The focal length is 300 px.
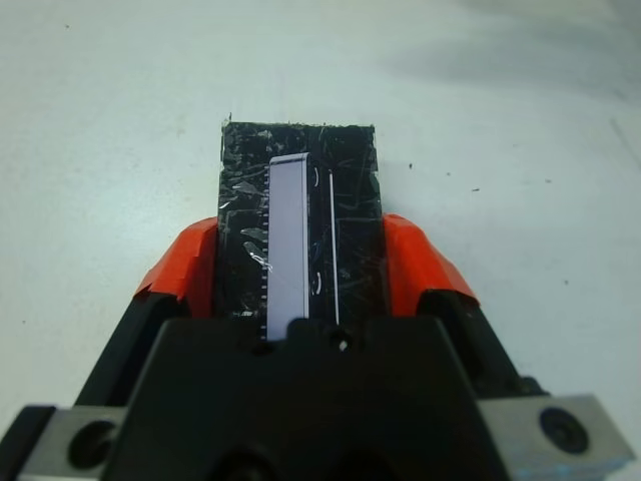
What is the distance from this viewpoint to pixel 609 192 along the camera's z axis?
5.68 inches

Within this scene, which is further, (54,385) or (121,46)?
(121,46)

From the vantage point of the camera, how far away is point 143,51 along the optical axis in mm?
168

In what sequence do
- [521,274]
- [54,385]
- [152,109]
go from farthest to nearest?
[152,109]
[521,274]
[54,385]

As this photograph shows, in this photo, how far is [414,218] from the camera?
0.442ft

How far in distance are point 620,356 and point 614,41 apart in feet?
0.727

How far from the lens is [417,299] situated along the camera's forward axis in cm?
8.2

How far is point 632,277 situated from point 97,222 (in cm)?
23.4

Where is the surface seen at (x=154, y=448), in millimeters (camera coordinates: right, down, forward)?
(-20, 27, 42)

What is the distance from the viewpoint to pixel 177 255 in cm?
9.2

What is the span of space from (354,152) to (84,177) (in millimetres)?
121

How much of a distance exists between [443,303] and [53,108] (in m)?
0.199

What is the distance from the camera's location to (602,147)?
155mm

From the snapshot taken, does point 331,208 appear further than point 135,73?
No

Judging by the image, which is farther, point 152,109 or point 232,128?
point 152,109

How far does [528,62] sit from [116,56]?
0.787 ft

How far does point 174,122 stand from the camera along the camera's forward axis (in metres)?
0.150

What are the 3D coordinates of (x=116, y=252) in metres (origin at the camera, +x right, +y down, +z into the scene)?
(-0.076, 0.000, 0.124)

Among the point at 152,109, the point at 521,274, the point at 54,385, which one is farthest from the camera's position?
the point at 152,109

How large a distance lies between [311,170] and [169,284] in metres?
0.063

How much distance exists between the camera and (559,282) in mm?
126

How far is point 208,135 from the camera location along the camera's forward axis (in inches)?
5.85

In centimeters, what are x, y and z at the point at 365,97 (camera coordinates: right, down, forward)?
(3.4, -8.3, 16.2)
